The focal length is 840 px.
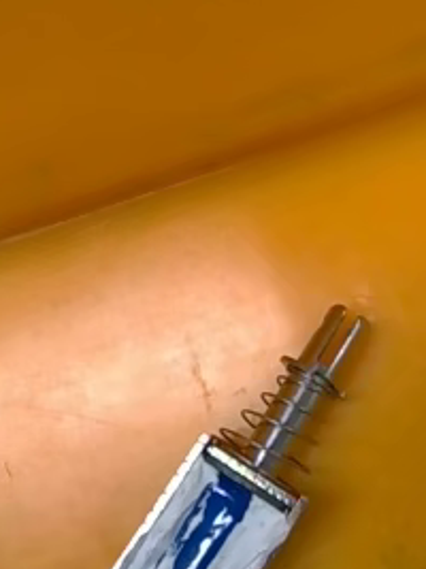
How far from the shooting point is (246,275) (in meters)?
0.118

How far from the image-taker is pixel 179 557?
102 mm

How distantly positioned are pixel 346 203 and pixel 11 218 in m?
0.047

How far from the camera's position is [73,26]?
0.271ft

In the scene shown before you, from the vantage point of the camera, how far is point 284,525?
10.1cm

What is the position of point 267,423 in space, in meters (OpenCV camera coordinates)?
(0.007, 0.018, 0.108)

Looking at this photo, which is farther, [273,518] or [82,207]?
[82,207]

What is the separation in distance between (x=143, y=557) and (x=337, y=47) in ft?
0.215

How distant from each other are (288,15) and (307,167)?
1.22 inches

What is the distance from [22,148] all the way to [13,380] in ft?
0.122

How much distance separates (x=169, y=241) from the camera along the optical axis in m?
0.121

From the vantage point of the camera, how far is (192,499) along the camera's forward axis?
0.103 metres

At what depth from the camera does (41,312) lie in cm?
12.3

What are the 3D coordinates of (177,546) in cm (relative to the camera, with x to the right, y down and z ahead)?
(-0.4, 3.3, 10.2)

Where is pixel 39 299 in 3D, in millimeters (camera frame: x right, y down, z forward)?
(-26, 2, 123)

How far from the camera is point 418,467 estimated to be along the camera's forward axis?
0.361 ft

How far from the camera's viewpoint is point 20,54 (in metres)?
0.085

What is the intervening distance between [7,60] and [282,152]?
0.152ft

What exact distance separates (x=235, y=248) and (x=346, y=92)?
0.026 m

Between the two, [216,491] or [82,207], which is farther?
[82,207]
